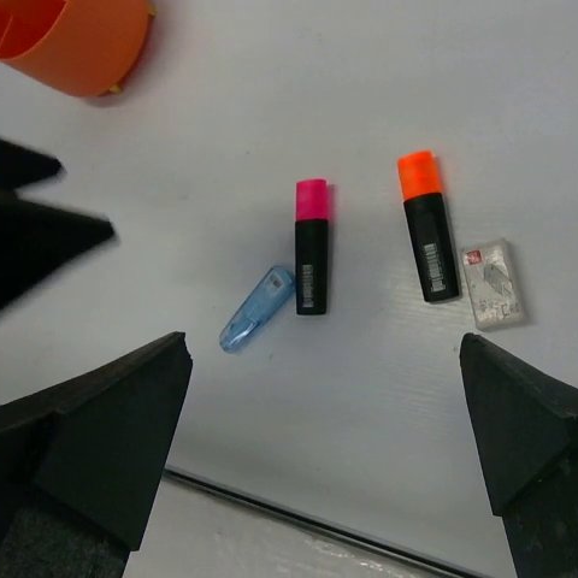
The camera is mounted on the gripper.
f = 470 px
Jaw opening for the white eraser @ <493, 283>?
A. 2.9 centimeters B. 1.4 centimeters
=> A
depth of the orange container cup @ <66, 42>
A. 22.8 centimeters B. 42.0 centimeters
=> B
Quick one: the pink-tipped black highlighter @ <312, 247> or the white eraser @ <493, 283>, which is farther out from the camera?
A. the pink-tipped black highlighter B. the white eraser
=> A
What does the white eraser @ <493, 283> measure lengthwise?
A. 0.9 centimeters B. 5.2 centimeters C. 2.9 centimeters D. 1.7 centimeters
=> B
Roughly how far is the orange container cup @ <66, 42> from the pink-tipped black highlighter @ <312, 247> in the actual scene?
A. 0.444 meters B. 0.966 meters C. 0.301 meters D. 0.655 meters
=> C
